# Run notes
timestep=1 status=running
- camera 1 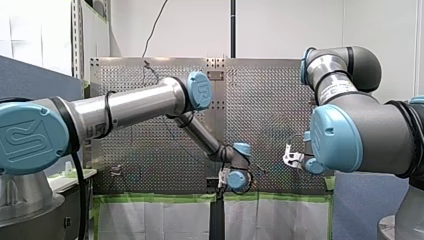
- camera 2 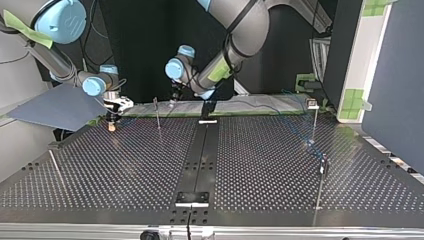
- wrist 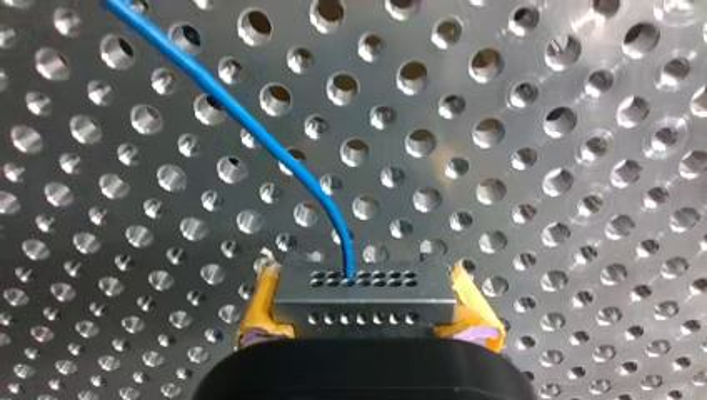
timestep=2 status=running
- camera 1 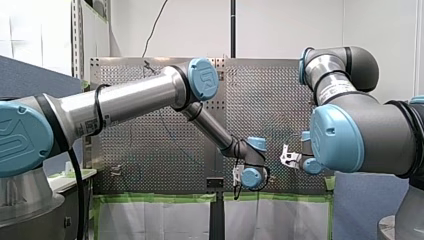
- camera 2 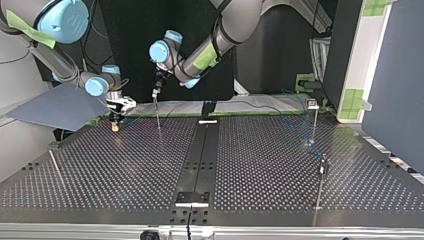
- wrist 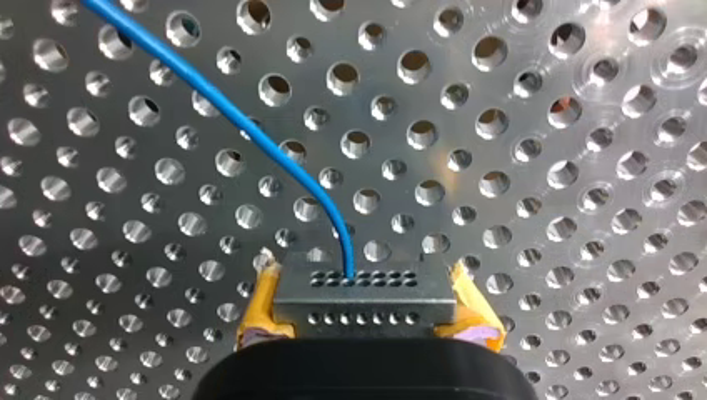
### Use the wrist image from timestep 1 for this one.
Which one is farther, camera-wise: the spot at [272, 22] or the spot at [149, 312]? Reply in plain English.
The spot at [149, 312], I'd say.

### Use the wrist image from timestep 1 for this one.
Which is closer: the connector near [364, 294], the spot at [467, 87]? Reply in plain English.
The closer one is the connector near [364, 294].

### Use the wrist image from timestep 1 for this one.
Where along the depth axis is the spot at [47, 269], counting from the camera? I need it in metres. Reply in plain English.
I'd say 0.186 m.

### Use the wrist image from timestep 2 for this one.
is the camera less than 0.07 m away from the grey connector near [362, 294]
No.

